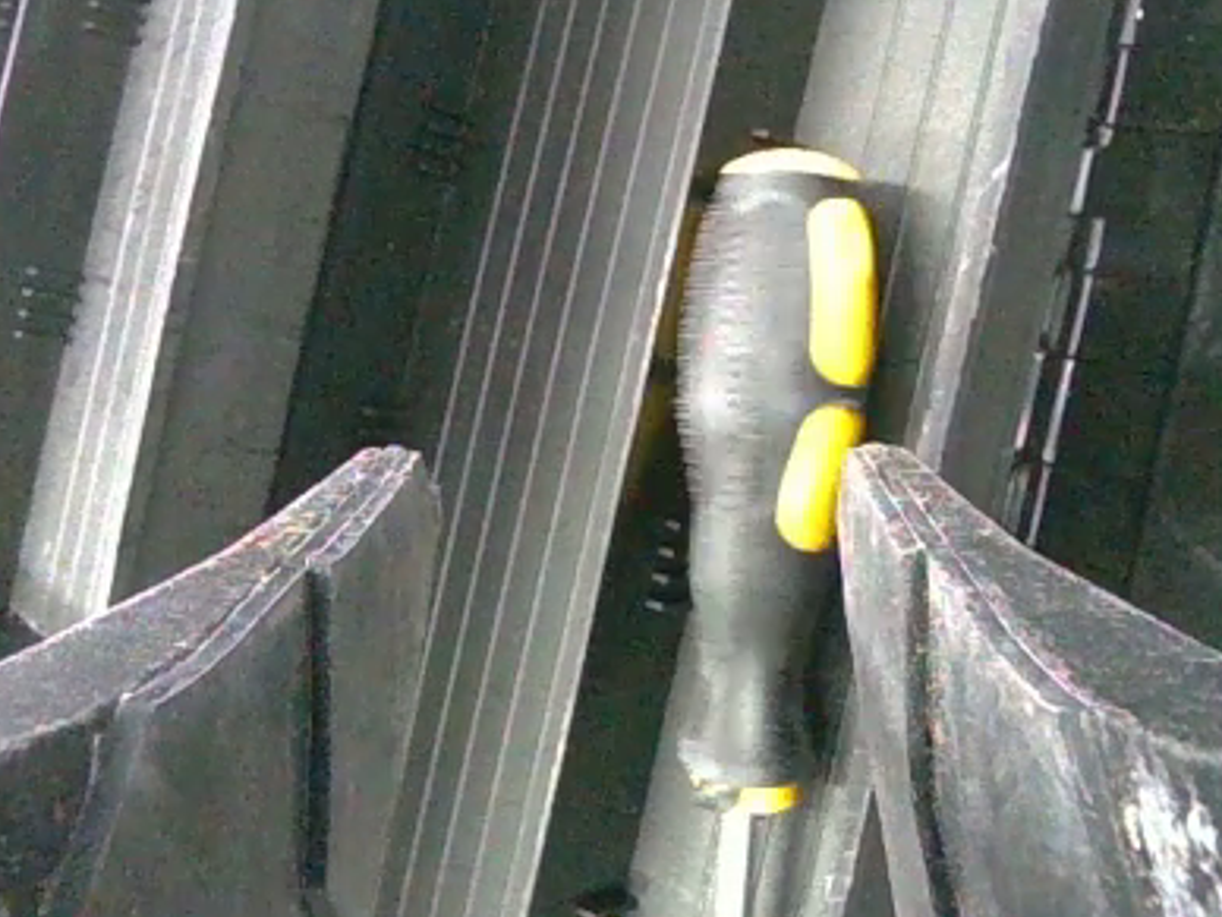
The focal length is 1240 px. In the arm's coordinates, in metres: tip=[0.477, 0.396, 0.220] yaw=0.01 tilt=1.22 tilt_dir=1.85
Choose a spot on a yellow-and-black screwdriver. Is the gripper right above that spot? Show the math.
Yellow-and-black screwdriver: at (770, 467)
Where the gripper would land: (830, 508)
Gap right in the picture ≈ -0.008 m
Gap up in the picture ≈ 0.006 m
Picture right, in the arm's axes = (cos(yaw), sin(yaw)) = (cos(0.01), sin(0.01)) = (1.000, 0.010)
Picture up, in the arm's axes = (-sin(yaw), cos(yaw)) = (-0.010, 1.000)
Move = gap right · picture right + gap up · picture up = -0.008 · (1.000, 0.010) + 0.006 · (-0.010, 1.000) = (-0.008, 0.006) m
Goal = tip + move = (0.477, 0.396) + (-0.008, 0.006) = (0.469, 0.402) m
Length of the move = √((-0.008)² + 0.006²) = 0.010 m
Lined up (within 0.02 m)? 0.010 < 0.02, so yes
